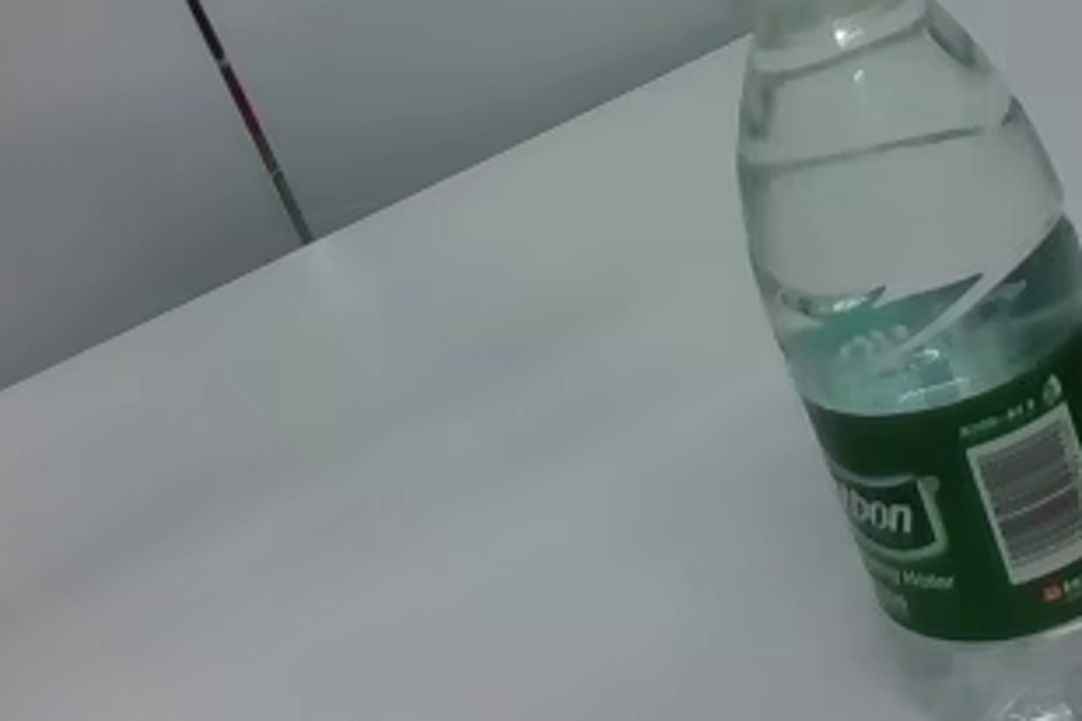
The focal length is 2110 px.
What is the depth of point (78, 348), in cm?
81.6
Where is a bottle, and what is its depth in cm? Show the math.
Pixel: (919, 260)
Opposite edges: (781, 342), (1078, 236)
Span in the image = √((1078 - 781)² + (342 - 236)²) = 315 px
Real span ≈ 5.8 cm
Depth = focal length · real span / span in the image = 2110 · 5.8 / 315 = 38.9 cm
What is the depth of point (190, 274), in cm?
82.5
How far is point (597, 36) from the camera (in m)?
0.850
